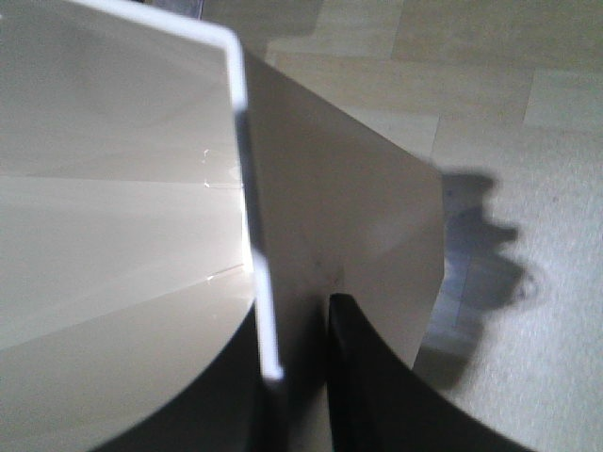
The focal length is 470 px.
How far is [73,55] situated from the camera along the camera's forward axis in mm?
137

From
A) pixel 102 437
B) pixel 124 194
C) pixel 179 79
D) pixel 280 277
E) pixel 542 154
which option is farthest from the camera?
pixel 542 154

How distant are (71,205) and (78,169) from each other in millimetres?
31

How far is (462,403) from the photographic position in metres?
1.352

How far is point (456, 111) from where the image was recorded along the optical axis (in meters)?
0.725

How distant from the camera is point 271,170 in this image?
91mm

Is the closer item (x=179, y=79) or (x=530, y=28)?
(x=179, y=79)

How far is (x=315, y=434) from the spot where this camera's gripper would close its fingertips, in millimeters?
25

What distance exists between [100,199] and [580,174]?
0.671m

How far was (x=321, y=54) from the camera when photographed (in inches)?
32.69

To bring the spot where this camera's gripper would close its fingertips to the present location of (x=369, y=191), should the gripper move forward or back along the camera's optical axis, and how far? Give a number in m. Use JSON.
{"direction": "forward", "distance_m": 0.048}

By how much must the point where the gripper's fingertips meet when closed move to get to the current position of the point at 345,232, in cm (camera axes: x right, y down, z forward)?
(1.2, -2.4, 1.6)

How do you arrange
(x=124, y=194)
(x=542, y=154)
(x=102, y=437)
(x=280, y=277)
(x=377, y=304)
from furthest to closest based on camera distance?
1. (x=542, y=154)
2. (x=124, y=194)
3. (x=102, y=437)
4. (x=377, y=304)
5. (x=280, y=277)

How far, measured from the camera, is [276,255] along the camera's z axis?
9.0 centimetres

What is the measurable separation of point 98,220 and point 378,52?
0.561 metres

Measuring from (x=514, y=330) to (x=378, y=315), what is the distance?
1.953ft

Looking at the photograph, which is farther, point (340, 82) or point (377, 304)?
point (340, 82)

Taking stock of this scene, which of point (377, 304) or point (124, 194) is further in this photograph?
point (124, 194)

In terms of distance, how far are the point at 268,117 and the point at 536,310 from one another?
72.2cm

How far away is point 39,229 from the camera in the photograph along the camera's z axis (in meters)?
0.355

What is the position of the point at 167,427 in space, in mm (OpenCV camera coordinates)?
(-18, 29, 64)

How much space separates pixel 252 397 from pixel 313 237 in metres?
0.045

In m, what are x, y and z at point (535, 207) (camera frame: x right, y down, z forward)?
(0.359, -0.005, 0.729)

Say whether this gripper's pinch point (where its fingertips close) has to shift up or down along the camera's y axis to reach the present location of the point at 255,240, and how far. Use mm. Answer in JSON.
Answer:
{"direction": "up", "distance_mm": 25}

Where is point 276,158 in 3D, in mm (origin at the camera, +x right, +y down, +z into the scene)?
(-5, -11, 95)

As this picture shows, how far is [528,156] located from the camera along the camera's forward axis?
706mm

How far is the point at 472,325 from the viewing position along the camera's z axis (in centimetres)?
69.2
